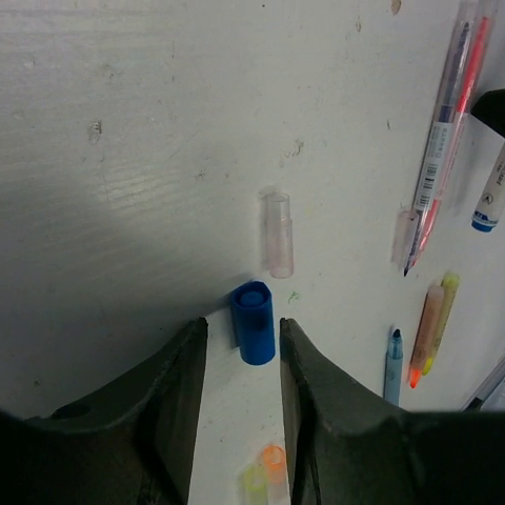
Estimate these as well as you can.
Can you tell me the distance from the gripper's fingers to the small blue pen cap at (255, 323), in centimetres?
0.6 centimetres in a straight line.
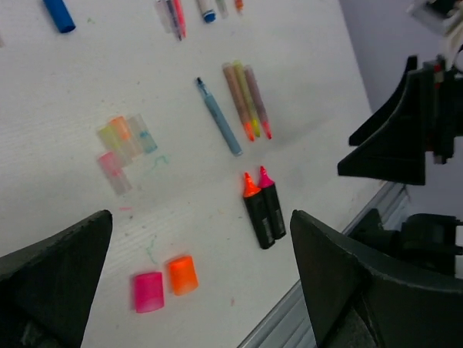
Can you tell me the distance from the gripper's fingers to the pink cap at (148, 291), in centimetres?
15.8 centimetres in a straight line.
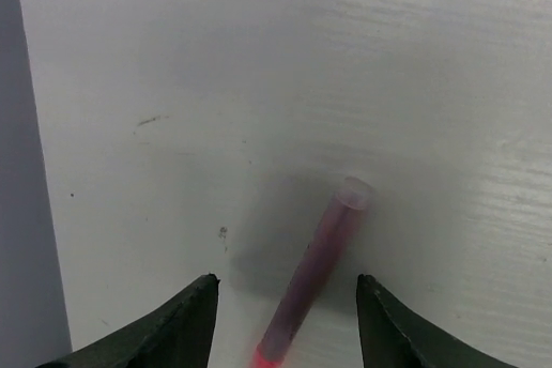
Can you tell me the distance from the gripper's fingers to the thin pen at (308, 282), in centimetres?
0.7 centimetres in a straight line.
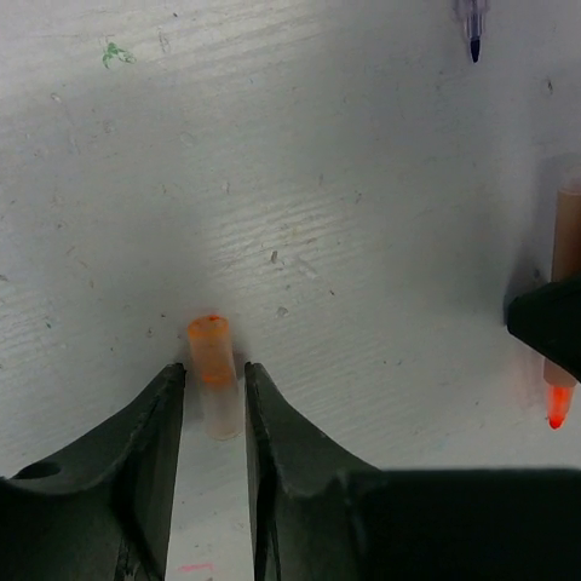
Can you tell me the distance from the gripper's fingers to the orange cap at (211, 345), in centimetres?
0.9 centimetres in a straight line.
